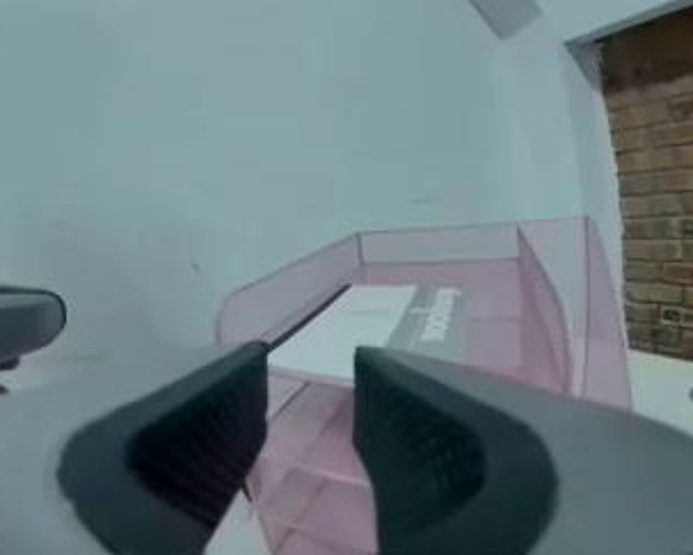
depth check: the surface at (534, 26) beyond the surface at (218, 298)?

Yes.

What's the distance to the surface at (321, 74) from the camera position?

21 inches.

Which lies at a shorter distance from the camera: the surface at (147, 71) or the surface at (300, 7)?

The surface at (147, 71).

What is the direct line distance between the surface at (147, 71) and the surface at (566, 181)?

35 inches.

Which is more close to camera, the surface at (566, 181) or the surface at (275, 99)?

The surface at (275, 99).

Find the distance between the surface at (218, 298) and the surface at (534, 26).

36 inches.

